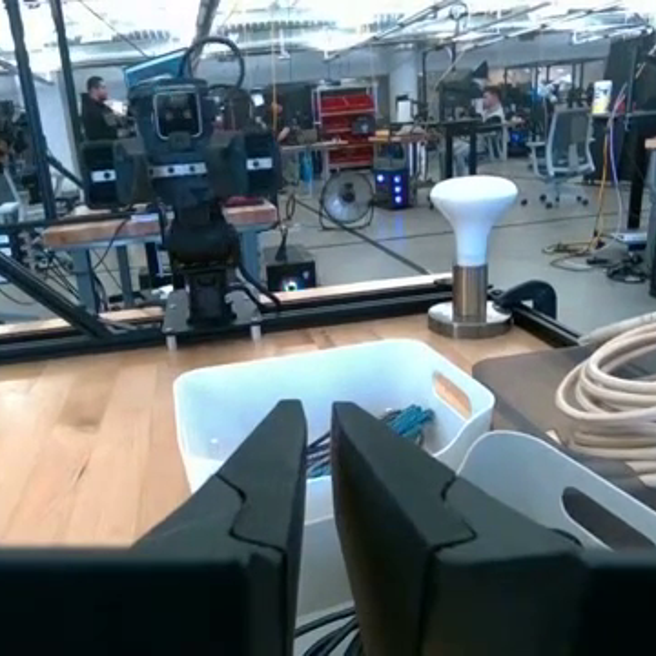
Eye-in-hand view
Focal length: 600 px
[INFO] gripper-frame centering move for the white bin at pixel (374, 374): right 7.8 cm / down 14.8 cm
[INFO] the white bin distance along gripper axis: 34.0 cm
